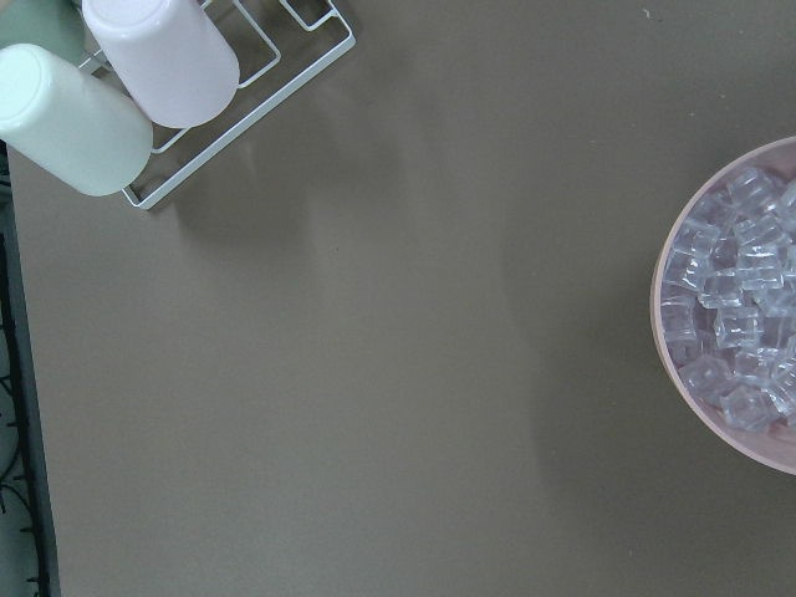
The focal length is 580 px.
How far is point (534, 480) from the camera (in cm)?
44.1
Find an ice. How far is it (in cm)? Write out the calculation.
Pixel: (748, 409)
Edges: (725, 418), (770, 400)
Size in the image = √((770 − 725)² + (418 − 400)²) = 48 px
Real size ≈ 3.0 cm
Depth = focal length × real size / size in the image = 580 × 3.0 / 48 = 36.2 cm
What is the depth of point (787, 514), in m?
0.415
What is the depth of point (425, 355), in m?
0.454
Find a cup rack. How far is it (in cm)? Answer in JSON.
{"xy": [286, 40], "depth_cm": 47.5}
